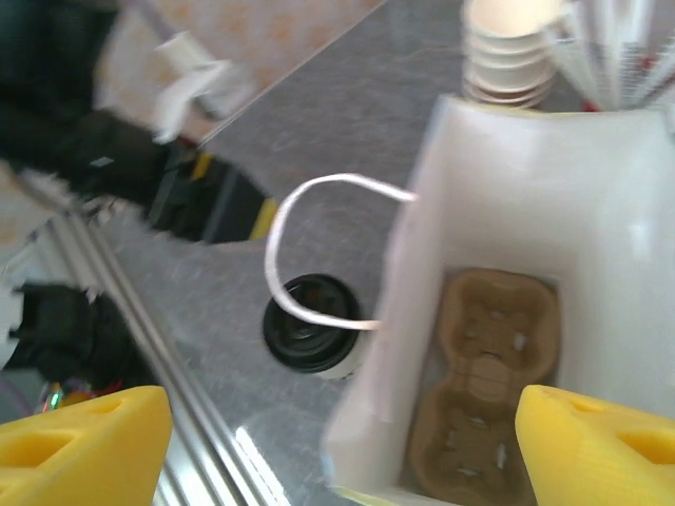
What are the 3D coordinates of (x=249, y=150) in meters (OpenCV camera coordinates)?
(-0.144, -0.155, 0.642)

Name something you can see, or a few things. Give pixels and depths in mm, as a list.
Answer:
- coffee [310,337]: 338 mm
- bag [506,179]: 271 mm
- brown cup carrier [485,390]: 358 mm

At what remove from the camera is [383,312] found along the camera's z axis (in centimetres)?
18.6

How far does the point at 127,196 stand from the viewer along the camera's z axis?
277 mm

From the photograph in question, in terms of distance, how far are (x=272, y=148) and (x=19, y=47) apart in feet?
1.444

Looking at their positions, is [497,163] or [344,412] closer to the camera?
[344,412]

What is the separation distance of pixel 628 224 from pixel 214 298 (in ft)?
1.456

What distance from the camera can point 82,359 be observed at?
1.384 ft

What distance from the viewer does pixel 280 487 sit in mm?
402

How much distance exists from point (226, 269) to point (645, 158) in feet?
1.507

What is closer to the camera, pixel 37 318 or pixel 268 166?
pixel 37 318

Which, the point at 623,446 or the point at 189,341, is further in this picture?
the point at 189,341

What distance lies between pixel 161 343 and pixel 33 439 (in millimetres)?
482

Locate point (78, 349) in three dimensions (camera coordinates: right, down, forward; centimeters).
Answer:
(-26.5, 10.1, 41.1)

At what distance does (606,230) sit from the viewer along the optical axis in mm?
263

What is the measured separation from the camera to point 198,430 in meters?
0.448

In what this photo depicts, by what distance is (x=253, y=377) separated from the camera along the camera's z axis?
0.462 m

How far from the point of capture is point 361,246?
0.511m
